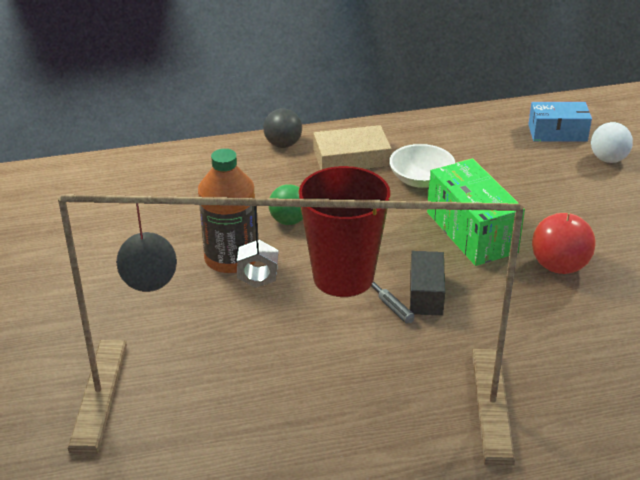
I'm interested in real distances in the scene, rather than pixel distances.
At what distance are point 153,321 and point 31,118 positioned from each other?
2.274 m

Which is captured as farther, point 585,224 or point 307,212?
point 585,224

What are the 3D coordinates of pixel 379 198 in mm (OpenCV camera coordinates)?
(58, -40, 1014)

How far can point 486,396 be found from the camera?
43.71 inches

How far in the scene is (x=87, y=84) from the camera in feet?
11.471

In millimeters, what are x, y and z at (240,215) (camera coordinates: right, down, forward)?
(-95, -29, 1245)

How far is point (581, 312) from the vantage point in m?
1.233

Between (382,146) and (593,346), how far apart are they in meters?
0.438

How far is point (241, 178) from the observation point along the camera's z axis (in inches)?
48.76

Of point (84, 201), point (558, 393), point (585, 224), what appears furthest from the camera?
point (585, 224)

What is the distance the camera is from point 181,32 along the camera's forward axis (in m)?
3.797

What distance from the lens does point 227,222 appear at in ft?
4.087

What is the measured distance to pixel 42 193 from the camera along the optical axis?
1.431m

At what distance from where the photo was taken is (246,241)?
1274mm

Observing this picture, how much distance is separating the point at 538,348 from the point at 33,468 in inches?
22.23

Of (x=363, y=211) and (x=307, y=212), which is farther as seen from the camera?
(x=363, y=211)

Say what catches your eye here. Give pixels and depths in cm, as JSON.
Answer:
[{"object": "ball", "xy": [611, 142], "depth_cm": 144.8}]

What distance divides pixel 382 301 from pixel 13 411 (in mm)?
436
